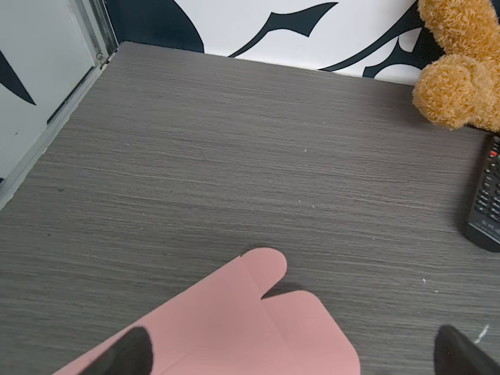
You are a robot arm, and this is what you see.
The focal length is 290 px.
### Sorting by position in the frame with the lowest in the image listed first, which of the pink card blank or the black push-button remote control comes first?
the pink card blank

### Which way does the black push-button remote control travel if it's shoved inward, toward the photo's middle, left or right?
left

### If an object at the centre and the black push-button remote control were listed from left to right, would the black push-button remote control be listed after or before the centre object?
after

